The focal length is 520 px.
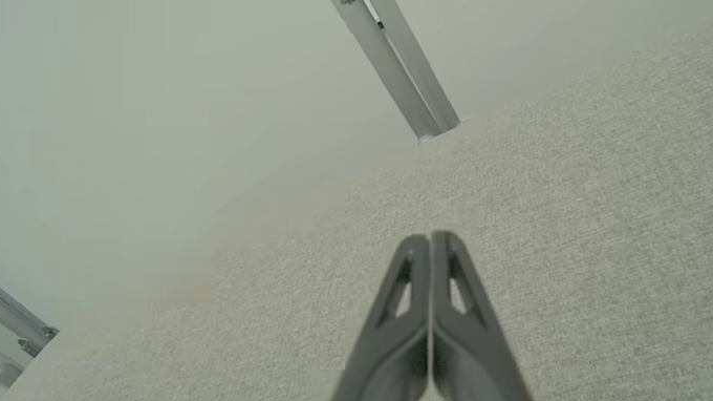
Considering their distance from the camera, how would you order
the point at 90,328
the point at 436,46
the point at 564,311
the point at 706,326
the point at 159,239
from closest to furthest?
the point at 706,326
the point at 564,311
the point at 90,328
the point at 436,46
the point at 159,239

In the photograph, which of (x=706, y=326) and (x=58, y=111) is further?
(x=58, y=111)

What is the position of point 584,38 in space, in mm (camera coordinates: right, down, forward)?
(313, -222, 684)

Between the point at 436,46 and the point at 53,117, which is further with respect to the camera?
the point at 53,117

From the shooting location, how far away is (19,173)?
101.3 centimetres

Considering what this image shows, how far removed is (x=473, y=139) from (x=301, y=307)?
19.5 cm

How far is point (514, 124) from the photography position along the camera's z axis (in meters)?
0.405

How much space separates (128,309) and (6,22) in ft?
1.825

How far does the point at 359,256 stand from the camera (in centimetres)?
36.6

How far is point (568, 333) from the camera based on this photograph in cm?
21.8

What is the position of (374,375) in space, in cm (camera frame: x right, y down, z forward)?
(0.3, 2.4, 7.2)

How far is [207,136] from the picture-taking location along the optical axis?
898 mm

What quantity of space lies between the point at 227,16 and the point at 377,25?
0.723 feet

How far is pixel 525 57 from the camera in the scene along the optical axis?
2.344 ft

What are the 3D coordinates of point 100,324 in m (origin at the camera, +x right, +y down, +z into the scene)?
(-0.279, 0.137, 0.596)

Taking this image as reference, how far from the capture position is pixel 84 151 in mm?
958

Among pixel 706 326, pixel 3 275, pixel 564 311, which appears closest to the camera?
pixel 706 326

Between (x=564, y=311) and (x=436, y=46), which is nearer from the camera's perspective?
(x=564, y=311)

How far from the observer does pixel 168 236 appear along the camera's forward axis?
1.042 meters

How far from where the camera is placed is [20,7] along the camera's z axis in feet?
2.707

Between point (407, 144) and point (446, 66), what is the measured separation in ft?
0.478

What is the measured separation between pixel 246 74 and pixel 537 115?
54.0 cm

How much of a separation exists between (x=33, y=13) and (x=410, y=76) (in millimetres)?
579
